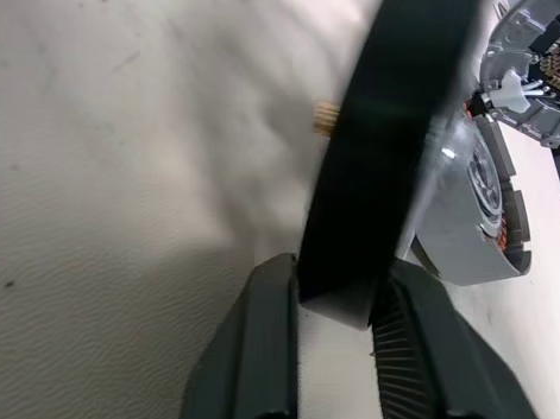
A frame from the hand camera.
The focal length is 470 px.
- nearer of the spot at (205,285) and the spot at (213,6): spot at (205,285)
- the spot at (371,87) range from camera (cm): 7.2
- spatial distance the spot at (80,49) to the spot at (371,87) (cm): 5.4
